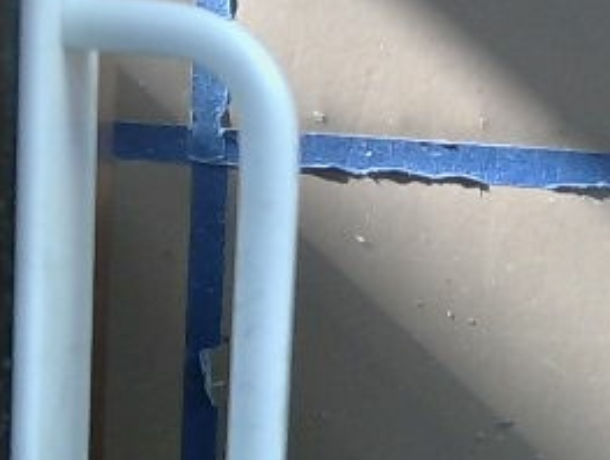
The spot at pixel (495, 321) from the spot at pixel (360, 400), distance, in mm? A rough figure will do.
It's about 41 millimeters.
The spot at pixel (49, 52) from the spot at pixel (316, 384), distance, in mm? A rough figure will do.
It's about 168 millimeters.
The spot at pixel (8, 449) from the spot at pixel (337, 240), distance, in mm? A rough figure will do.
It's about 154 millimeters.
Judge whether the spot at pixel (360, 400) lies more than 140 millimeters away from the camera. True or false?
True.
